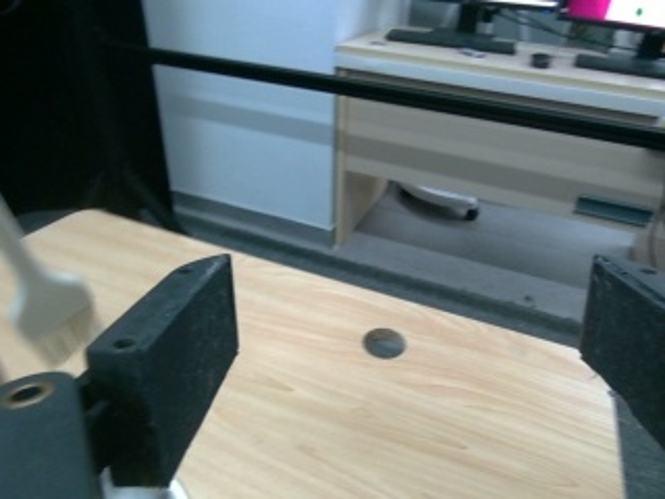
What's farther from the viewpoint: pixel (514,107) or pixel (358,117)?
Answer:
pixel (358,117)
What distance is the wooden desk at pixel (483,148) from the camera at? Report lengths in metres. Just the number.
Answer:
1.38
For this photo, is pixel (553,394) or pixel (306,223) closer to the camera?
Answer:
pixel (553,394)
Compute the depth of pixel (111,337) in camera coordinates. Report lengths in metres. Just the number.
Answer:
0.07
What's the range from the camera to pixel (30,190)? Report lengths in metres. Just the number.
Answer:
1.56
i need the depth for pixel (441,198)
Report lengths in metres. Just the number.
Answer:
1.96
how far is pixel (358,117) from the wooden desk at pixel (483,148) in real life
Report lengths in metres. Just the number.
Answer:
0.42
